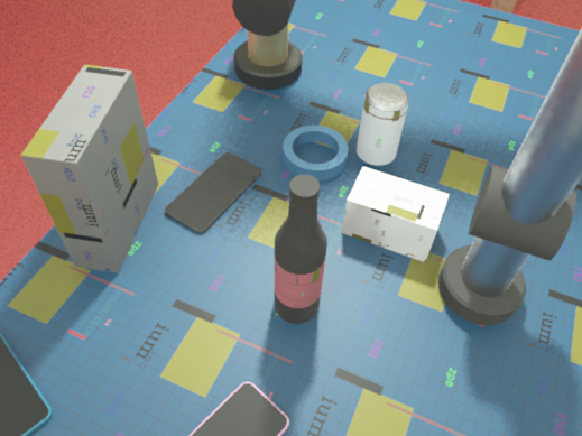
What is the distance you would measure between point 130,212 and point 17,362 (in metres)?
0.226

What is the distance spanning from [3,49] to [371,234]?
84.53 inches

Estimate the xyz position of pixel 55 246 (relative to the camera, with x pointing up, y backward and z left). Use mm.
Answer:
(-39, -771, 327)

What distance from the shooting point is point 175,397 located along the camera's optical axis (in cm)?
64.1

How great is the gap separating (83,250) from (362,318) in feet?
1.220

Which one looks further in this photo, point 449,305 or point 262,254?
point 262,254

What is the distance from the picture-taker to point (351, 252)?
776 mm

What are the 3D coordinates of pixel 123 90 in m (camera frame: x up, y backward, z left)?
(0.156, -0.668, 0.204)

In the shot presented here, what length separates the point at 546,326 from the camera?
0.709 meters

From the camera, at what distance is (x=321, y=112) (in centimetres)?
96.6

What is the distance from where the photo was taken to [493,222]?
23.00 inches

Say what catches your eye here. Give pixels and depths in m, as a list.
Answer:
- bottle (299,254): 0.591 m
- box (94,167): 0.624 m

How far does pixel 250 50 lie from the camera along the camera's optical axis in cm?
98.5

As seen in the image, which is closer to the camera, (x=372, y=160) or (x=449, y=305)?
(x=449, y=305)

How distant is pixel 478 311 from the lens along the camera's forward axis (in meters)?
0.685

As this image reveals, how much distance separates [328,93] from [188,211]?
366 mm

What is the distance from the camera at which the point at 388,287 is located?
0.741 m
